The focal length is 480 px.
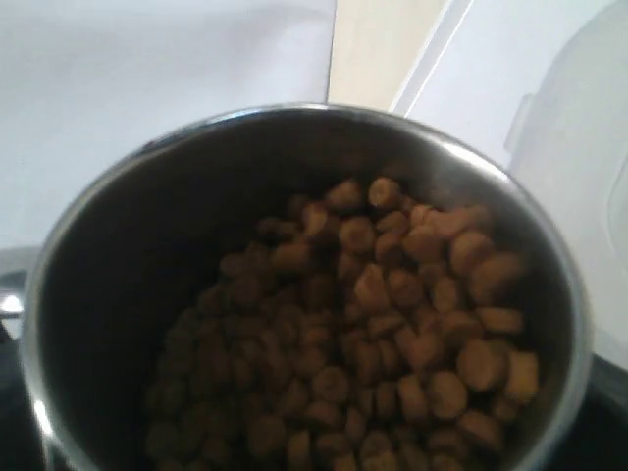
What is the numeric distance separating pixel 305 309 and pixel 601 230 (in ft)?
0.729

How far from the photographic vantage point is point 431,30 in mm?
375

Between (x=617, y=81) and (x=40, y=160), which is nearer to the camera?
(x=617, y=81)

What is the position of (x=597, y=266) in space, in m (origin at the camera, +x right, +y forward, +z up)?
(0.153, 0.262, -0.028)

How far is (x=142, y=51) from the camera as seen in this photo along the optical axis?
41.5 centimetres

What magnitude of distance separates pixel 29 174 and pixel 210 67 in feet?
0.579

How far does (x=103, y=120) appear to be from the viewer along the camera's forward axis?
409 millimetres

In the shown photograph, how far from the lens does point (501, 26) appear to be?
32.2cm

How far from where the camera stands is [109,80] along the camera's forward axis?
406mm

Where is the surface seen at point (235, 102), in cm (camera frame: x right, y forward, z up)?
(-7.3, 46.2, 10.6)

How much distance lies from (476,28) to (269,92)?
209mm

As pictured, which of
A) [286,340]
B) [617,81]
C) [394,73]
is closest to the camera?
[286,340]

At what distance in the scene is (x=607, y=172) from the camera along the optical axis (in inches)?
10.10

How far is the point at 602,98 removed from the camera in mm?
261

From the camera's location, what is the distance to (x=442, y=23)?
36.8cm

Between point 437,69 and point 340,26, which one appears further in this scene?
point 340,26

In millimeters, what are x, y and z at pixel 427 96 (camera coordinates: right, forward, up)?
(91, 382, 92)

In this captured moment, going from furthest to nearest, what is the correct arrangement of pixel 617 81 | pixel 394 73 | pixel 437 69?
pixel 394 73 > pixel 437 69 > pixel 617 81

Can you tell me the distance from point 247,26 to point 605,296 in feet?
1.203

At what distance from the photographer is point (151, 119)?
427mm

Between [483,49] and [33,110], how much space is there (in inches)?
13.44

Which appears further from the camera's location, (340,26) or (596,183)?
(340,26)

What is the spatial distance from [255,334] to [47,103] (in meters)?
0.375
